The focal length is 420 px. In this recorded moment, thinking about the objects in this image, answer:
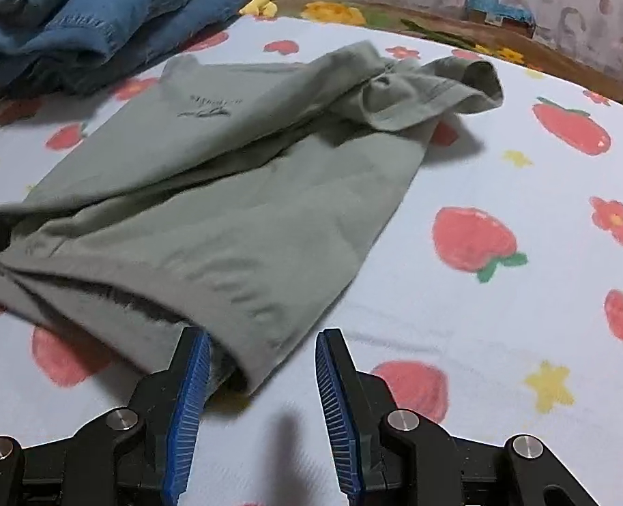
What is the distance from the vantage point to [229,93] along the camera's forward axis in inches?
11.86

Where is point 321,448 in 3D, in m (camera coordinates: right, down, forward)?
(0.005, 0.068, 0.141)

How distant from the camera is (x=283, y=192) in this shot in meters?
0.22

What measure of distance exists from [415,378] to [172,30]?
1.173ft

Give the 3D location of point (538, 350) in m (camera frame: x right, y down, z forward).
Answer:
(0.098, 0.041, 0.166)

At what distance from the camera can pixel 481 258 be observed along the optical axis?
20.0 centimetres

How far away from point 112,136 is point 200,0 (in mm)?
198

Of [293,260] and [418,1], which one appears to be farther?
[418,1]

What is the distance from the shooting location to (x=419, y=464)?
7.2 cm

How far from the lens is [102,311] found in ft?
0.56

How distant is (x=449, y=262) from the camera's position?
0.20 meters

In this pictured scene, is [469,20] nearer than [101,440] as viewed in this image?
No

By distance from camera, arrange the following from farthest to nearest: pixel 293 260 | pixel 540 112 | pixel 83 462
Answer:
pixel 540 112
pixel 293 260
pixel 83 462

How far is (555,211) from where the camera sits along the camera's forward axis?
225mm

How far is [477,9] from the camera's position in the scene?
1.64m

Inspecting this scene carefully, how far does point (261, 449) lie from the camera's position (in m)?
0.14

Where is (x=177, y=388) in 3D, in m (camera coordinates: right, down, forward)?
(-0.030, 0.032, 0.094)

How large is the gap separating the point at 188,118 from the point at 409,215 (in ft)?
0.54

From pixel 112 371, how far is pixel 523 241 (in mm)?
205

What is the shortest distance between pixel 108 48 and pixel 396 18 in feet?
3.97

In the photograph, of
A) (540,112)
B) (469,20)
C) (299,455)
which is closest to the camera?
(299,455)

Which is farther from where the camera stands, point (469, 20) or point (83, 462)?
point (469, 20)
